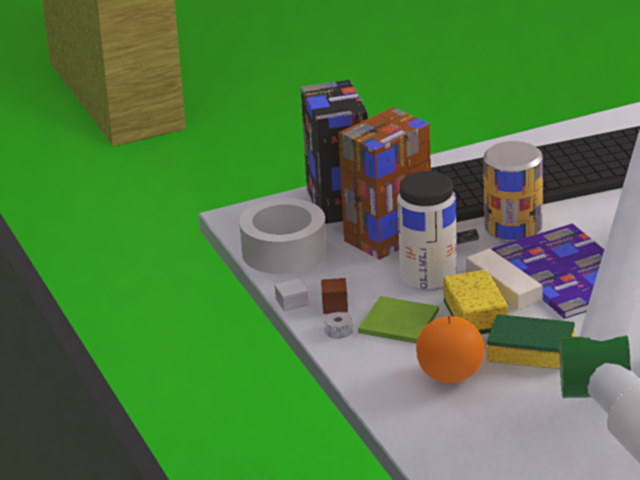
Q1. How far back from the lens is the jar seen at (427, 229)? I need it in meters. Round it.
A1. 2.9 metres

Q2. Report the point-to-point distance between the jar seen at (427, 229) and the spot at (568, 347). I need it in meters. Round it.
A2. 0.4 metres

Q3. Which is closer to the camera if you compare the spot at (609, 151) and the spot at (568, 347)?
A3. the spot at (568, 347)

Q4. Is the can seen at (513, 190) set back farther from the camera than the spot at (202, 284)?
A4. nope

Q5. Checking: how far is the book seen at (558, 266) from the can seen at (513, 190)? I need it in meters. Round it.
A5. 0.1 metres

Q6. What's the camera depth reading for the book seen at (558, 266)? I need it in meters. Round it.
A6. 2.9 metres

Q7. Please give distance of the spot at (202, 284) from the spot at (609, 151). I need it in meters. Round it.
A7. 1.7 metres

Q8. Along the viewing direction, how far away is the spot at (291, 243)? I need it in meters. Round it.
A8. 2.9 metres

